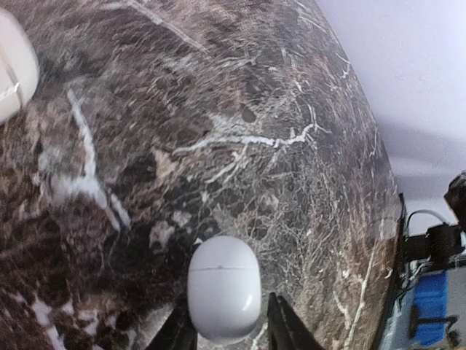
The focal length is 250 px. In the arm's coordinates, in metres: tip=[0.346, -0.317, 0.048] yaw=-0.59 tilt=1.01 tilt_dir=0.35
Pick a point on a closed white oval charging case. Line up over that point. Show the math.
Closed white oval charging case: at (225, 288)
Where the gripper would land: (233, 308)
Offset right in the picture ≈ -0.010 m
Offset up in the picture ≈ 0.010 m
Picture right, in the arm's axes = (cos(yaw), sin(yaw)) = (cos(-0.59), sin(-0.59)) = (0.831, -0.556)
Picture up, in the arm's axes = (-sin(yaw), cos(yaw)) = (0.556, 0.831)
Move = offset right * picture right + offset up * picture up = -0.010 * (0.831, -0.556) + 0.010 * (0.556, 0.831) = (-0.003, 0.014) m
Target = tip + move = (0.346, -0.317) + (-0.003, 0.014) = (0.343, -0.303) m
Length of the move = sqrt((-0.003)^2 + 0.014^2) = 0.014 m
Lined up to begin with (within 0.02 m)? 0.014 < 0.02, so yes
